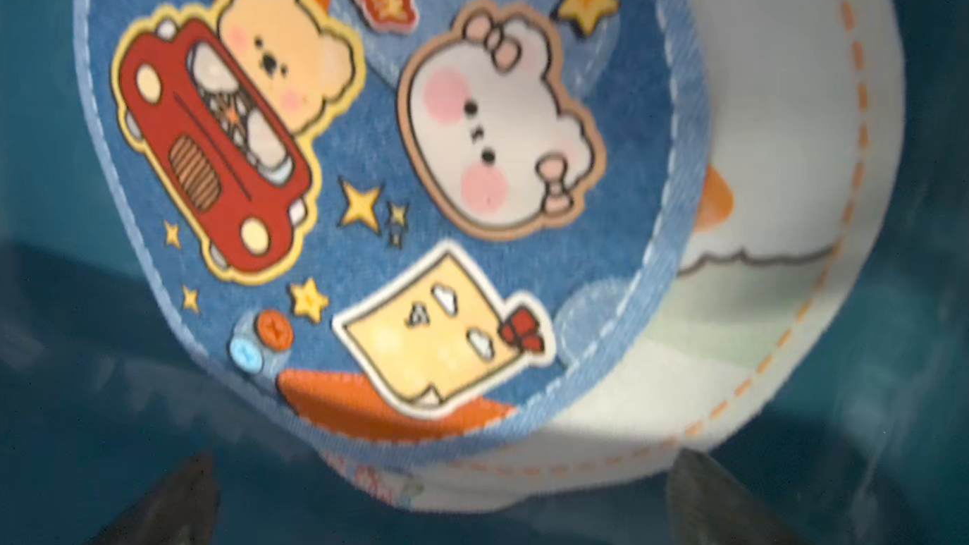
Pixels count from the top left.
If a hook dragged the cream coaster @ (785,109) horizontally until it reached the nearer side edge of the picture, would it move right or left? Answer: Right.
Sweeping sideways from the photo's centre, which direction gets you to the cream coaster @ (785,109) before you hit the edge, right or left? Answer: Right.
